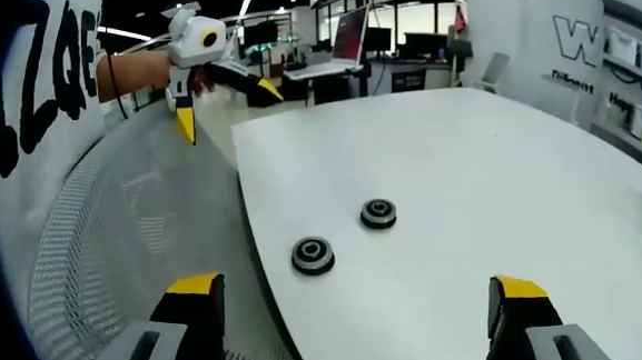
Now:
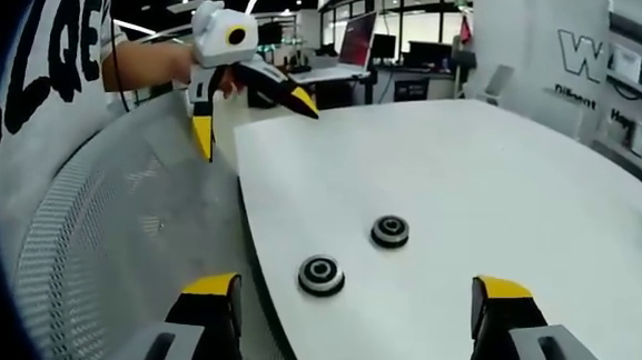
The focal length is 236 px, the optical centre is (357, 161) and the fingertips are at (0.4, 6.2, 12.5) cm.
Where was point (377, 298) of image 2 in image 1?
[366, 276]
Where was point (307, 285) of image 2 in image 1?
[299, 264]
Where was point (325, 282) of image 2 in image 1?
[315, 261]
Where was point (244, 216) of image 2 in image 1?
[243, 210]
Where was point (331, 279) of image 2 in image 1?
[321, 258]
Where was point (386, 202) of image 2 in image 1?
[376, 188]
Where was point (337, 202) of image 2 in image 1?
[329, 189]
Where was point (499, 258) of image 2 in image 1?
[492, 243]
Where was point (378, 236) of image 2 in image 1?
[367, 218]
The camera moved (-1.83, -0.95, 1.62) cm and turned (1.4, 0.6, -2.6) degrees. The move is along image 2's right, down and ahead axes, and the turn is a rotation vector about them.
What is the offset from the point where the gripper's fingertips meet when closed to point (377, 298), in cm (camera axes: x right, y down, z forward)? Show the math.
Same point in image 1: (366, 276)
Lens distortion: too large to triangulate
Depth ≈ 19.8 cm
Right of the camera ≈ 1.9 cm
Down from the camera ≈ 13.1 cm
Offset = (right, down, depth) − fingertips = (1.9, 13.1, 19.8) − (0.4, 6.2, 12.5) = (1.5, 6.9, 7.3) cm
Between the fingers? no
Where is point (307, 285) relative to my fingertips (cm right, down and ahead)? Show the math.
Same point in image 1: (299, 264)
Lens distortion: too large to triangulate
Depth ≈ 19.2 cm
Right of the camera ≈ -4.6 cm
Down from the camera ≈ 11.4 cm
Offset = (right, down, depth) − fingertips = (-4.6, 11.4, 19.2) − (0.4, 6.2, 12.5) = (-5.0, 5.2, 6.7) cm
Between the fingers? no
